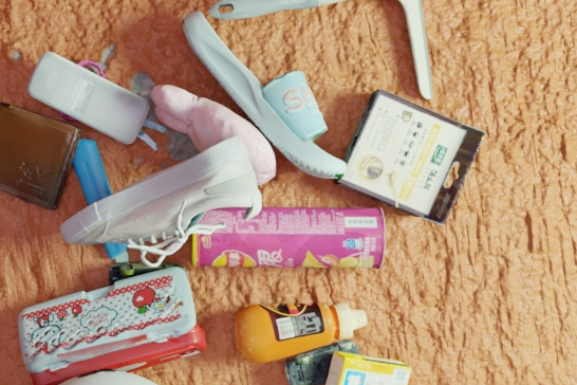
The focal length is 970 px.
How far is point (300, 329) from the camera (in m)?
1.063
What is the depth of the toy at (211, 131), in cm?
105.5
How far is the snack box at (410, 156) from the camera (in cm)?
107.7
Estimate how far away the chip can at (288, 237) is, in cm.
108.2
